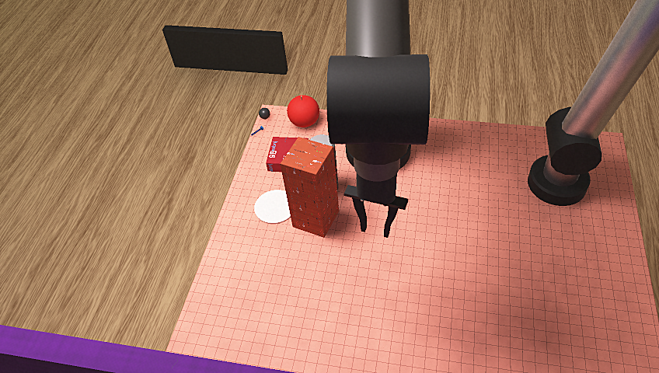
[INFO] the coaster near (273,207) camera range: 115 centimetres.
[INFO] the box near (311,186) camera distance: 99 centimetres.
[INFO] camera-to-point at (385,33) distance: 68 centimetres.
[INFO] nearer to lens (the point at (144,172) / the point at (333,61)): The point at (333,61).
[INFO] camera-to-point at (419,181) distance: 117 centimetres.
[INFO] foreground pick, the point at (474,47) vs the point at (336,200): The point at (336,200).
